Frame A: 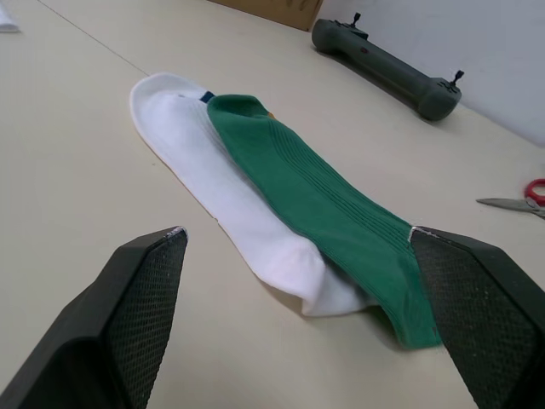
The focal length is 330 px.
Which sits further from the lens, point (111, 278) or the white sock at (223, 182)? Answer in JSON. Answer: {"answer": "white sock at (223, 182)"}
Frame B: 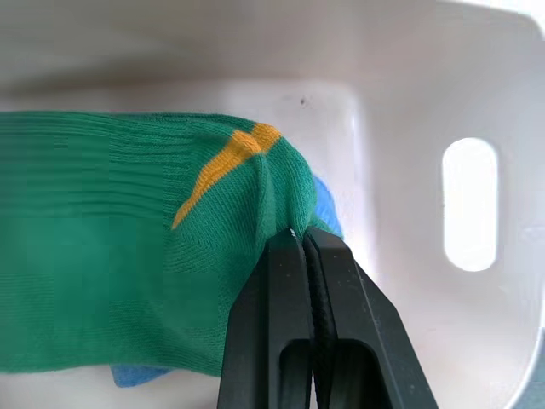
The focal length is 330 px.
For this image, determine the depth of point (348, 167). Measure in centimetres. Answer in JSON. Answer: {"answer_cm": 17.2}
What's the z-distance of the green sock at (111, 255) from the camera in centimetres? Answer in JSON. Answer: {"answer_cm": 12.5}
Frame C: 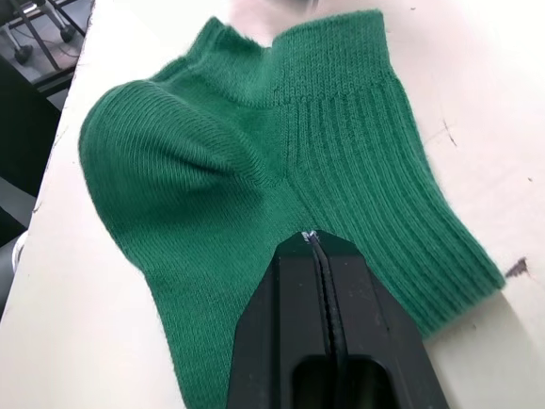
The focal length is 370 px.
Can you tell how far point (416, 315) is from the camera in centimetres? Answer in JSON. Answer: {"answer_cm": 8.6}
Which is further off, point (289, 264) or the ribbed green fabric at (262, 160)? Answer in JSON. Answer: {"answer": "ribbed green fabric at (262, 160)"}
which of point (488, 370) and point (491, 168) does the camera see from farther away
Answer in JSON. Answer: {"answer": "point (491, 168)"}
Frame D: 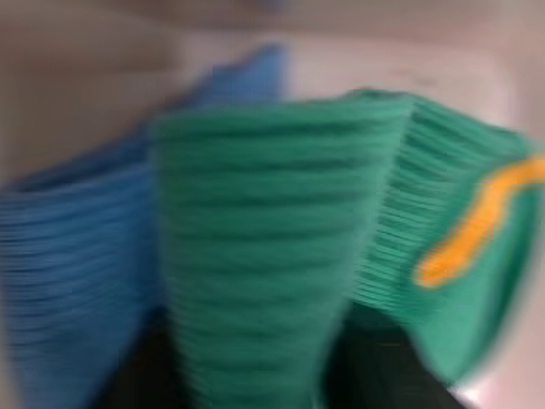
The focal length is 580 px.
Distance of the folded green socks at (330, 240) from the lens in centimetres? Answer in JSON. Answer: {"answer_cm": 6.1}
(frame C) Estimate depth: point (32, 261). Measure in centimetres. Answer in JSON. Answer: {"answer_cm": 14.7}
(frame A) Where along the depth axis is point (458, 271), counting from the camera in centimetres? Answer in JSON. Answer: {"answer_cm": 7.6}
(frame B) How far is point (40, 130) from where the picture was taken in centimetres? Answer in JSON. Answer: {"answer_cm": 12.4}
